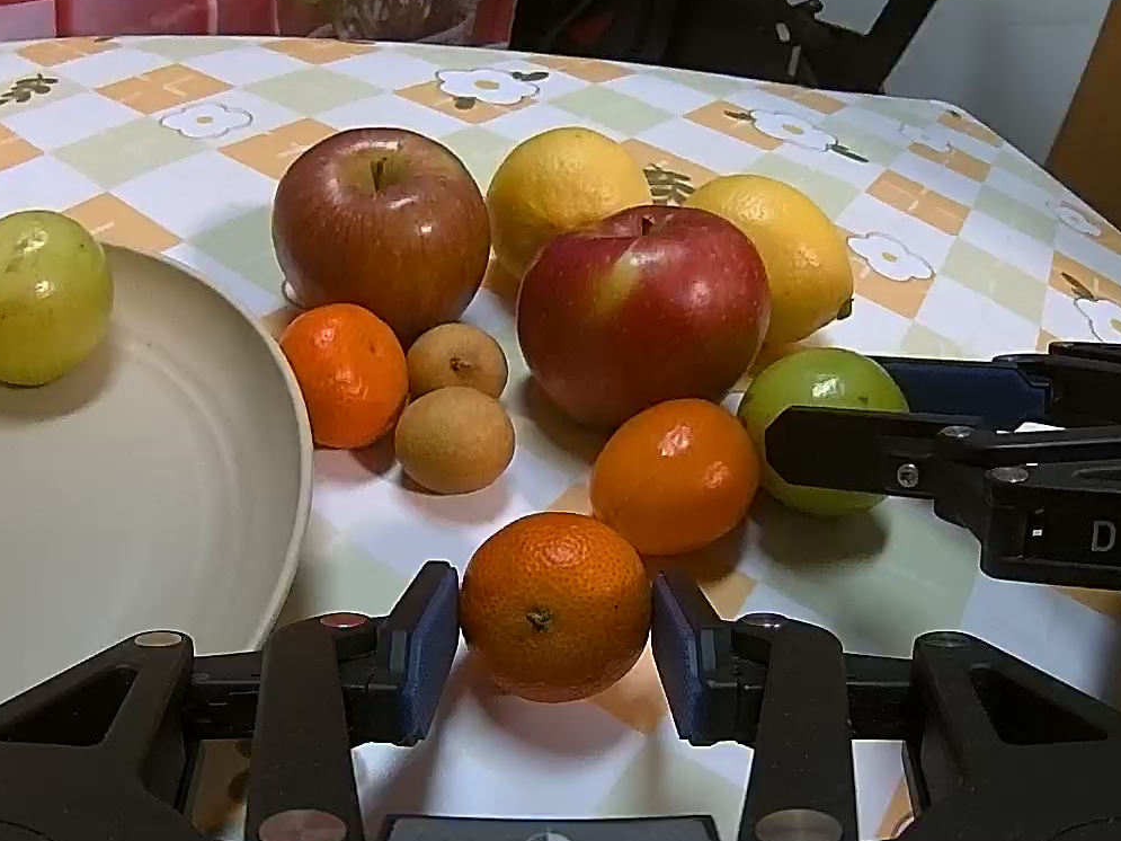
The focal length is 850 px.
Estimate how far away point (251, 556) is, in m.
0.169
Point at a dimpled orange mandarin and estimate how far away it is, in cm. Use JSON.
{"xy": [557, 604], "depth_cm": 14.2}
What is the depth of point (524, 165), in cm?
26.0
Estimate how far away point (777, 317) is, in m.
0.262
